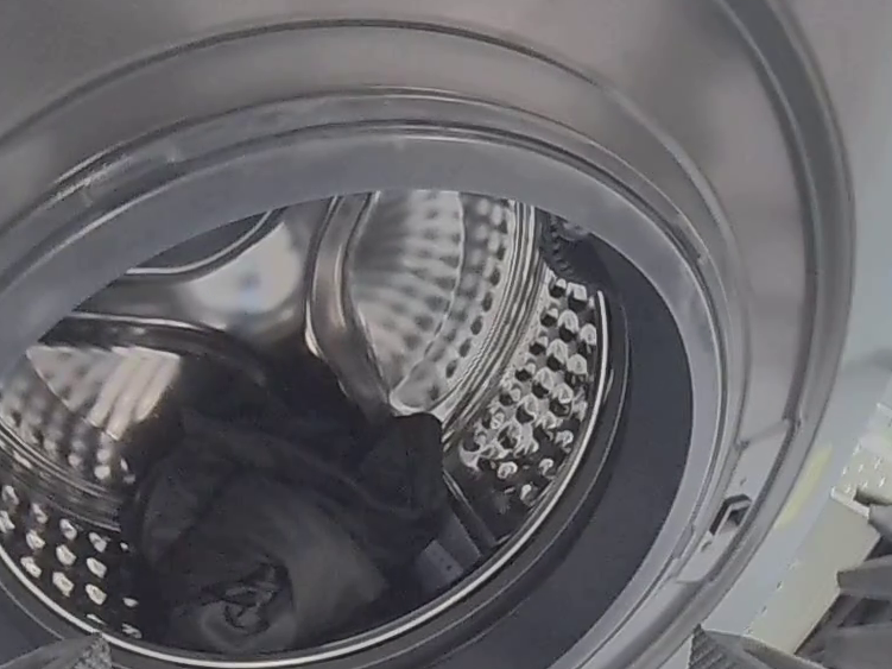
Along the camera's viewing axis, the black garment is 40 centimeters out.
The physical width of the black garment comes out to 25 centimeters.
